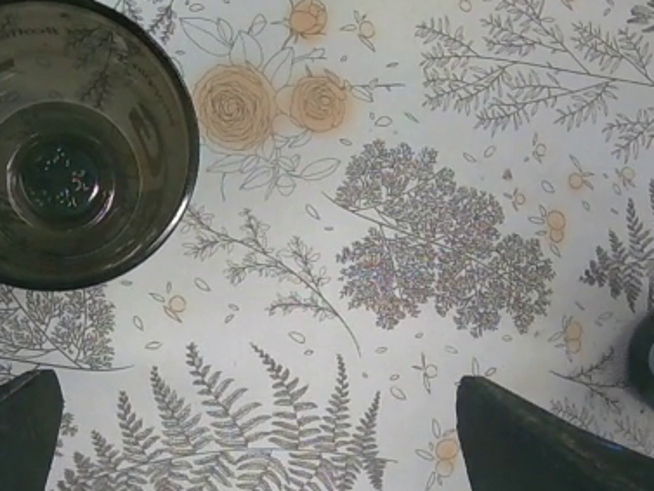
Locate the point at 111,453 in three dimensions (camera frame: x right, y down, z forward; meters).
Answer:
(-0.096, 0.092, 0.288)

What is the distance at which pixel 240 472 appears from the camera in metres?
0.308

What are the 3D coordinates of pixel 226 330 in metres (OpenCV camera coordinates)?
(-0.046, 0.039, 0.309)

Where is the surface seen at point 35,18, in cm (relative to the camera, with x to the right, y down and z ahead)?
(-9.0, -7.0, 20.8)

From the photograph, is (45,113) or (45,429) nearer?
(45,429)

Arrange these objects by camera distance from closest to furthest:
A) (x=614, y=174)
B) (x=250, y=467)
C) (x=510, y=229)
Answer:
(x=250, y=467) < (x=510, y=229) < (x=614, y=174)

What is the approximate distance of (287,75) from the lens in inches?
12.75

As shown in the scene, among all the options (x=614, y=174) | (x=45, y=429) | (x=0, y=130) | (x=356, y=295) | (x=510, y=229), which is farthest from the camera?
(x=614, y=174)

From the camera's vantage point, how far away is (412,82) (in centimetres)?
34.6

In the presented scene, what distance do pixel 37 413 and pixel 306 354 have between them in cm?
19.9

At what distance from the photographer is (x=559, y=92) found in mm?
375

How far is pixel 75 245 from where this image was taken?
0.916 feet

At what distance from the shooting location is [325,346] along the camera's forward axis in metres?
0.325

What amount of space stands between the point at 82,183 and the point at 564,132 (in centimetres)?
24.7

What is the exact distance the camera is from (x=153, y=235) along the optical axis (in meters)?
0.213

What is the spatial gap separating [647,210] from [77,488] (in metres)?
0.330

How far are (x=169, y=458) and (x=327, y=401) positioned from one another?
7.9cm

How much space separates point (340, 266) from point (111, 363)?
0.116 m

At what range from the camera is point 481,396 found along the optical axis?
0.447 feet

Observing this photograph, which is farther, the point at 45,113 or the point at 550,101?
the point at 550,101

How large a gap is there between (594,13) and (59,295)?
0.309 m

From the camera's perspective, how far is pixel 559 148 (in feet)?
1.227

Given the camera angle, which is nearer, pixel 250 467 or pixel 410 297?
pixel 250 467
